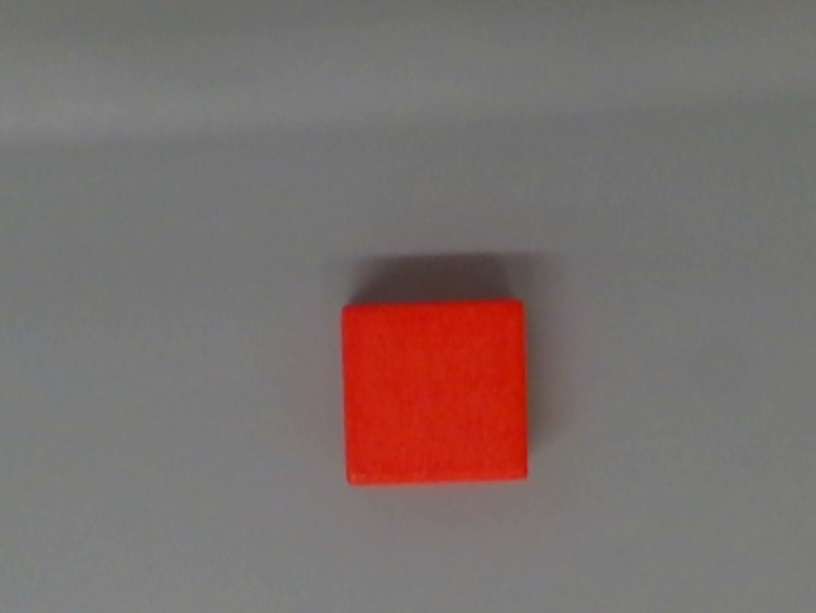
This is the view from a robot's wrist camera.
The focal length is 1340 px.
depth from camera for the red block Answer: I'd estimate 32.8 cm.
For a two-finger grasp, how wide is the red block? Answer: Somewhere near 4.4 cm.
